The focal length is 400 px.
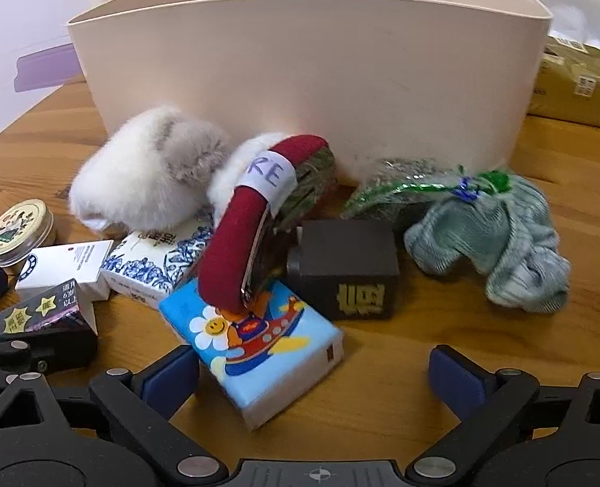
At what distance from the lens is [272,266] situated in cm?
16.7

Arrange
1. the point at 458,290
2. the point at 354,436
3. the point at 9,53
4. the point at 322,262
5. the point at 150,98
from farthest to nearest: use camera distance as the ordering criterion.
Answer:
the point at 9,53 → the point at 150,98 → the point at 458,290 → the point at 322,262 → the point at 354,436

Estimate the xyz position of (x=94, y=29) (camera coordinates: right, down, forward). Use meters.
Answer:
(-0.121, -0.125, 0.187)

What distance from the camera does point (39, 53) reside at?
2.349 ft

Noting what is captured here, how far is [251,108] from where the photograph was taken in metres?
0.207

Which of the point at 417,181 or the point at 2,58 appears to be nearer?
the point at 417,181

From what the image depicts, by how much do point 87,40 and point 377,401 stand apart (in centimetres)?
24.9

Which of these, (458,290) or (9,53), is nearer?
(458,290)

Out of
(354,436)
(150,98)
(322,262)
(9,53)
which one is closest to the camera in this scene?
(354,436)

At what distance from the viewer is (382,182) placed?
174 millimetres

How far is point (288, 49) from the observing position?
0.174 metres

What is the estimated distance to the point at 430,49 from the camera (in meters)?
0.158

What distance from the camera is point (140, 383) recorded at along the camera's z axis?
0.317 ft

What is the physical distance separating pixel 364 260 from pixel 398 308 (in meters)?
0.036

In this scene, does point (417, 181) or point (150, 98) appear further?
point (150, 98)

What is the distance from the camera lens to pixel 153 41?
18.5 cm

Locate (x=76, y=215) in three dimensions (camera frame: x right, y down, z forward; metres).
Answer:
(-0.131, -0.017, 0.209)

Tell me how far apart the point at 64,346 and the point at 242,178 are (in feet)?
0.348

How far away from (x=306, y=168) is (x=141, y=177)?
72 mm

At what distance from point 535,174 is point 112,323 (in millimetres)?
285

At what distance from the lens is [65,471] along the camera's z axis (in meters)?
0.049

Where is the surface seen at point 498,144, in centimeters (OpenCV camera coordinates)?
(10.6, -5.4, 19.2)

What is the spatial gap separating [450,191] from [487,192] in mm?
16
